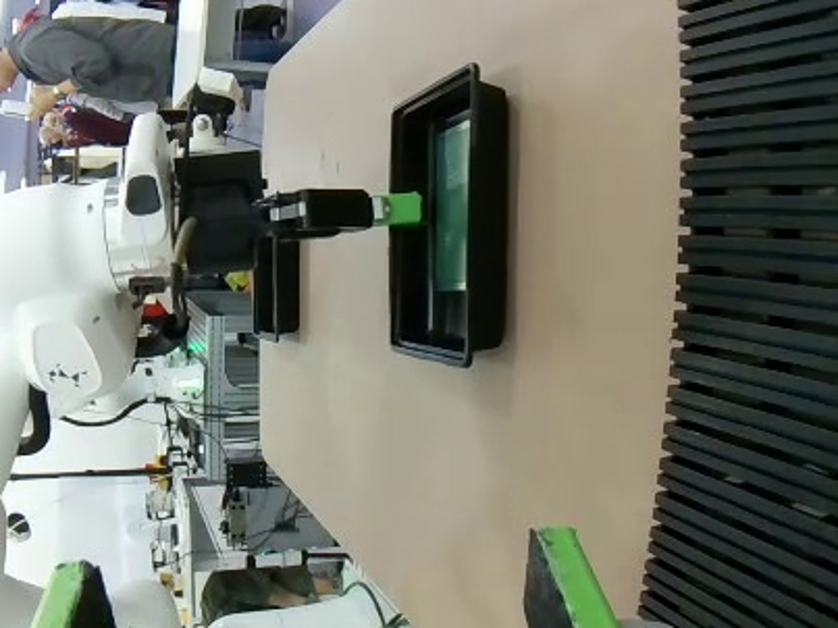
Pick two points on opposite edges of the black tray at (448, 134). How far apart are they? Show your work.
Physical size ≈ 19.0 cm
Opposite edges: (449, 77), (449, 362)
Apparent size = 362 - 77 = 285 px
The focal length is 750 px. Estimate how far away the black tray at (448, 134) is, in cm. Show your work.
Depth = focal length * physical size / apparent size = 750 * 19.0 / 285 = 50.0 cm
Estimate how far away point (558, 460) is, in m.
0.418
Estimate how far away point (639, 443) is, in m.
0.351
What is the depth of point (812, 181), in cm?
22.6
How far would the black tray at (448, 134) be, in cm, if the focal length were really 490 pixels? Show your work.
Depth = focal length * physical size / apparent size = 490 * 19.0 / 285 = 32.7 cm
